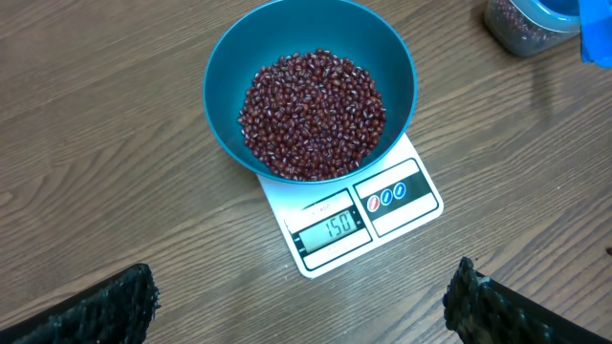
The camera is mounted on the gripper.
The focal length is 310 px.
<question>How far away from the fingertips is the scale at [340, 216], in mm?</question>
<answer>About 203 mm.</answer>
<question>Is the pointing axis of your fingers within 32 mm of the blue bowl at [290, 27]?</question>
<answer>no</answer>
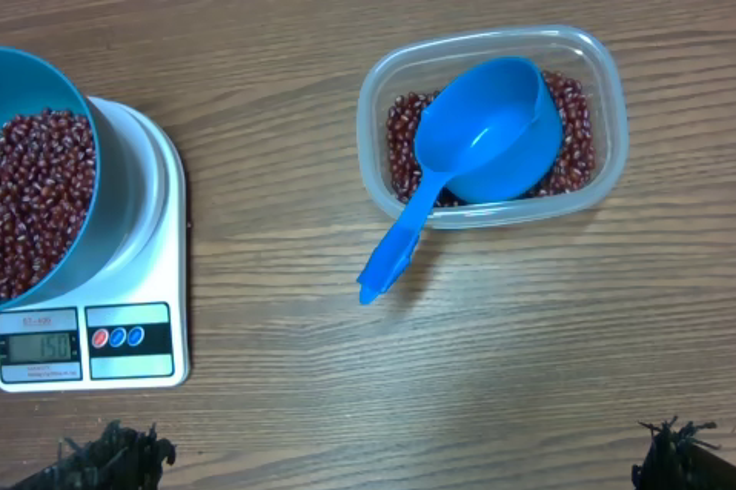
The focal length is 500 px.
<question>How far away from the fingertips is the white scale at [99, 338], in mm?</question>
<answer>About 357 mm.</answer>
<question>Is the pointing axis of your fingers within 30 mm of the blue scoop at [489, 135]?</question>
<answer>no</answer>
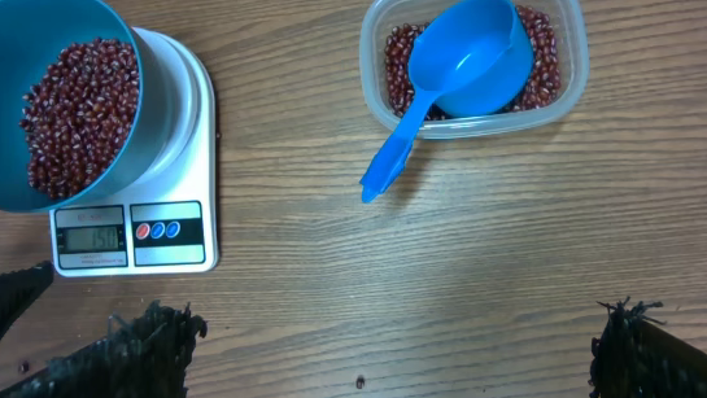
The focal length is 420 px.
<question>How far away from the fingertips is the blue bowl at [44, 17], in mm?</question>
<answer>About 401 mm.</answer>
